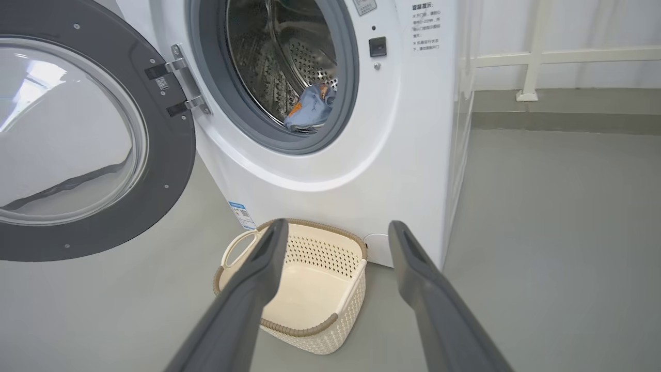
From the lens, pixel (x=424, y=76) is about 29.2cm away.
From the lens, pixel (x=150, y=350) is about 52.2cm away.
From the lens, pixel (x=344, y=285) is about 56.2cm away.
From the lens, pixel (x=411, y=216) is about 42.7cm away.
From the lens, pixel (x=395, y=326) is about 45.8cm away.
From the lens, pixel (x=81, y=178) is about 41.0cm away.
